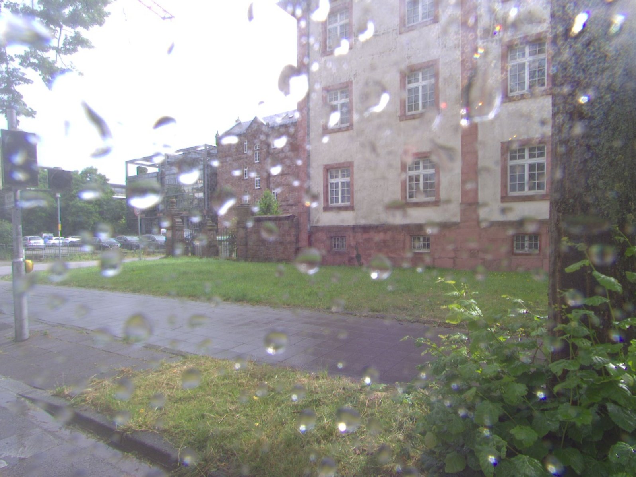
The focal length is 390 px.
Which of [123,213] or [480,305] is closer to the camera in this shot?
[480,305]

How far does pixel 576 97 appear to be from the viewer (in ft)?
6.21

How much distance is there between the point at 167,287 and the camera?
33.5ft

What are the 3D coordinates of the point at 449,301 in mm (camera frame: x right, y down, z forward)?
(2423, 1108, 7047)

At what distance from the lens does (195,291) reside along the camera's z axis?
9390 millimetres

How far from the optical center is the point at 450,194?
14357mm

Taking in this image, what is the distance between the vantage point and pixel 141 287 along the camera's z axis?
412 inches

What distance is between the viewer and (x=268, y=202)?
5078 cm

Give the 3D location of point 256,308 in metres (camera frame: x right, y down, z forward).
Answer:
(-1.18, 1.30, 7.52)

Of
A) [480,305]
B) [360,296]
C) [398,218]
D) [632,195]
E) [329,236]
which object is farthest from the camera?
[329,236]

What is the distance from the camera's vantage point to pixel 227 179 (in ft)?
219

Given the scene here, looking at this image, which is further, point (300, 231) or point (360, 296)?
point (300, 231)

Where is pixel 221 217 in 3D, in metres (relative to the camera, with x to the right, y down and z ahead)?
(-16.32, -3.47, 67.49)

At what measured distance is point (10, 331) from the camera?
6.39 meters

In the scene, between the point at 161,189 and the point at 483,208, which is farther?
the point at 161,189

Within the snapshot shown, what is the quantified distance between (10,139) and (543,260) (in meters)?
13.7

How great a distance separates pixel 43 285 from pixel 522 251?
15459 mm

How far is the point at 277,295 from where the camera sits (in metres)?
8.34

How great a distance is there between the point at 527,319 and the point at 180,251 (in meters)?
21.4

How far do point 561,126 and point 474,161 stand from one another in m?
12.8

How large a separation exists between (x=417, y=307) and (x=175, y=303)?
4979mm

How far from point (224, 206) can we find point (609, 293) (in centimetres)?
6777

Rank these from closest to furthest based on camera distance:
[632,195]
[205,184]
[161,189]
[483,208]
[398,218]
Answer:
[632,195], [483,208], [398,218], [205,184], [161,189]
